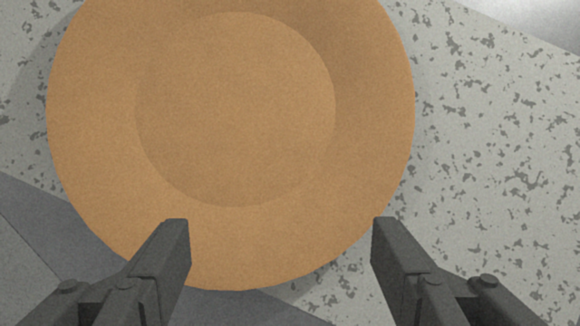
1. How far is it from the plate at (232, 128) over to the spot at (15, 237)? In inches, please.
Approximately 48 inches
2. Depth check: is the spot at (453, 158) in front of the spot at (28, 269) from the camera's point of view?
Yes
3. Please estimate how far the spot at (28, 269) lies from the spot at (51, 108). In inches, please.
Approximately 45 inches
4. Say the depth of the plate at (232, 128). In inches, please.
Approximately 10 inches
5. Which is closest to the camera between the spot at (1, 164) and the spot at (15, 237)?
The spot at (1, 164)
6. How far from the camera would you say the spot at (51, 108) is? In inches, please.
Approximately 9 inches
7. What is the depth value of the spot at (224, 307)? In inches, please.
Approximately 10 inches
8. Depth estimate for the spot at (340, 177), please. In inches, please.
Approximately 10 inches
